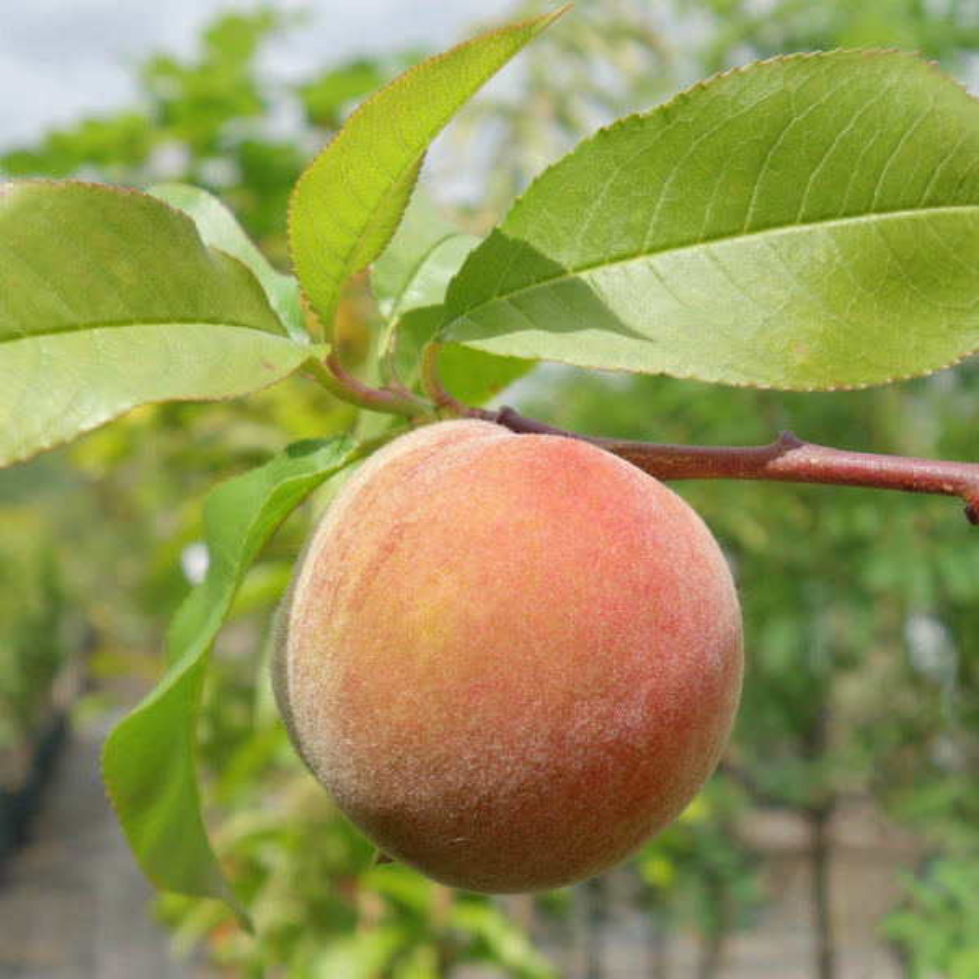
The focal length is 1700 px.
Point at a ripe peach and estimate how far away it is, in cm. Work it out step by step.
Location: (508, 656)
Opposite edges: (348, 483), (664, 826)
Size in pixels = √((664 - 348)² + (826 - 483)²) = 466 px
Actual size ≈ 6.7 cm
Distance = focal length · actual size / size in pixels = 1700 · 6.7 / 466 = 24.4 cm
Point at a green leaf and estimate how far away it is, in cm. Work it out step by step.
Location: (175, 702)
Opposite edges: (146, 872), (289, 447)
Size in pixels = √((289 - 146)² + (872 - 447)²) = 448 px
Actual size ≈ 7.5 cm
Distance = focal length · actual size / size in pixels = 1700 · 7.5 / 448 = 28.5 cm
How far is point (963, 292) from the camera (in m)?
0.262
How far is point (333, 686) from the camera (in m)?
0.248
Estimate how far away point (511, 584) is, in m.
0.240
